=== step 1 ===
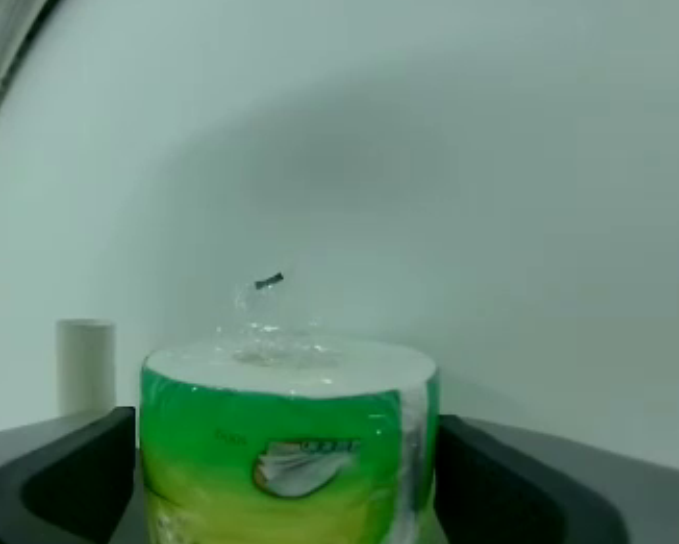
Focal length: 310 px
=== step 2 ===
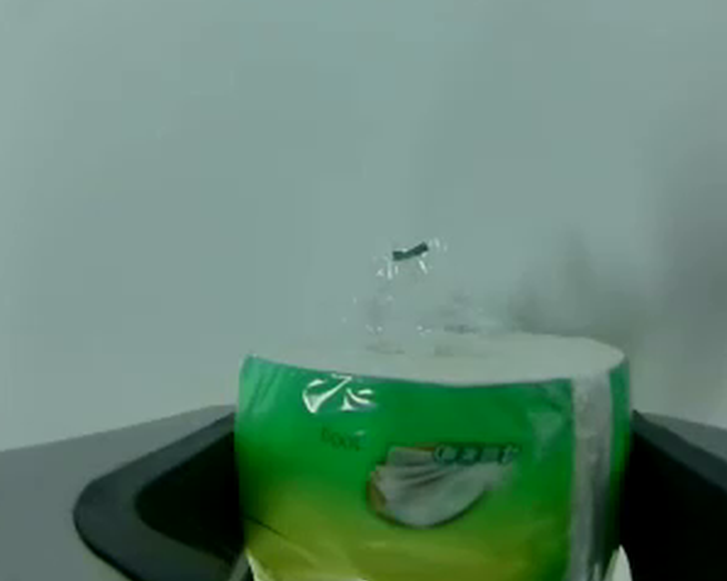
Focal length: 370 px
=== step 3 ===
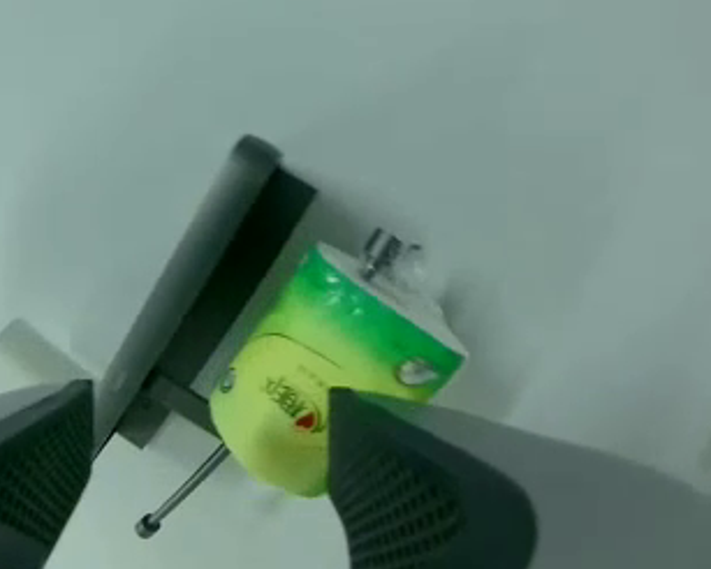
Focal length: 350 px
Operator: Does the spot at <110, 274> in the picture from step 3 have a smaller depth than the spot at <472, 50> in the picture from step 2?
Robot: No.
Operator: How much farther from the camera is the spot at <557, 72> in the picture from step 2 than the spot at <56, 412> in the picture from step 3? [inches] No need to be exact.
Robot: 3 inches.
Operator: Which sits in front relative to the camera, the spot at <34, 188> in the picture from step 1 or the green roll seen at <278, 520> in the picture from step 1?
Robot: The green roll seen at <278, 520> in the picture from step 1.
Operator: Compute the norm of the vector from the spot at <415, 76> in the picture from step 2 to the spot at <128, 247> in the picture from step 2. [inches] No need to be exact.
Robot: ~6 inches.
